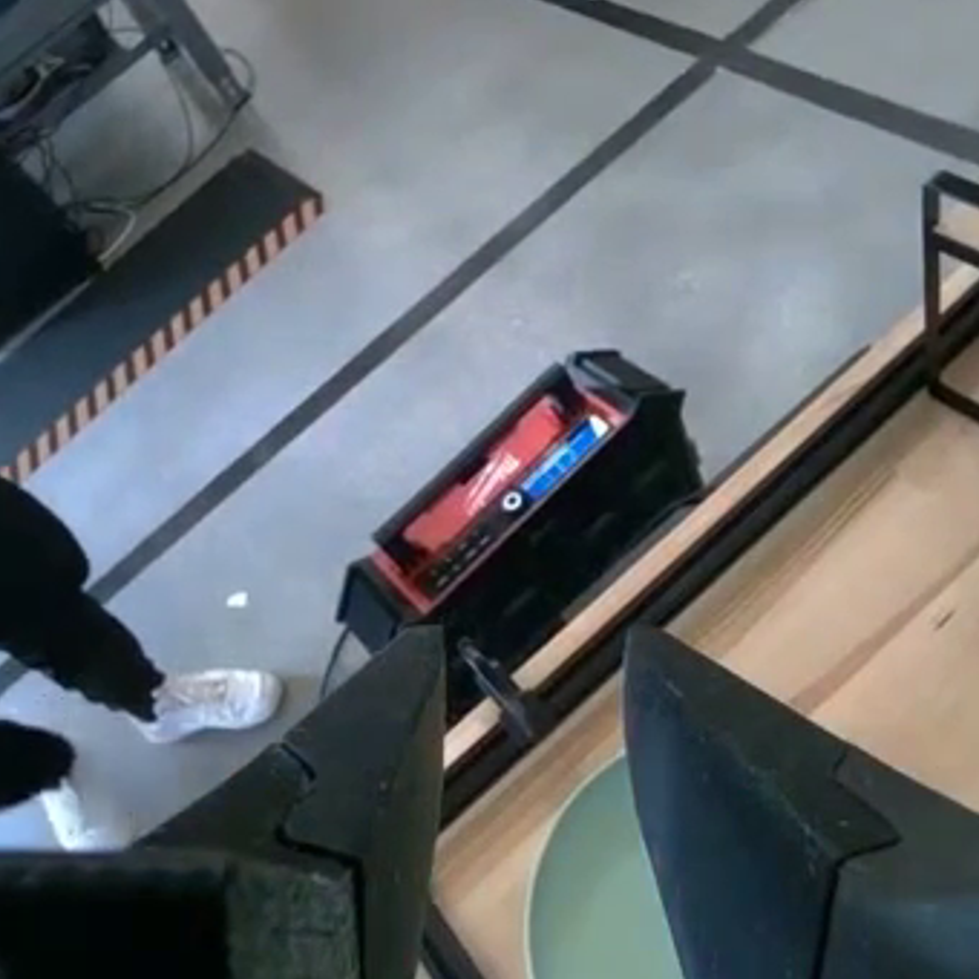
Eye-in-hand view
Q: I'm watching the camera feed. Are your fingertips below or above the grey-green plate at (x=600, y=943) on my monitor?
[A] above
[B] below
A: A
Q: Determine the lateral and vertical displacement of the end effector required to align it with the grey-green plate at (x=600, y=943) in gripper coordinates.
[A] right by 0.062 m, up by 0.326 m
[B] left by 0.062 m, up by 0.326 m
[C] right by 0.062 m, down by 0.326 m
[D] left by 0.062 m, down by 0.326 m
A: C
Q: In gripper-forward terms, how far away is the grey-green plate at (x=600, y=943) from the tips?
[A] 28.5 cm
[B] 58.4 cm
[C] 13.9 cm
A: A
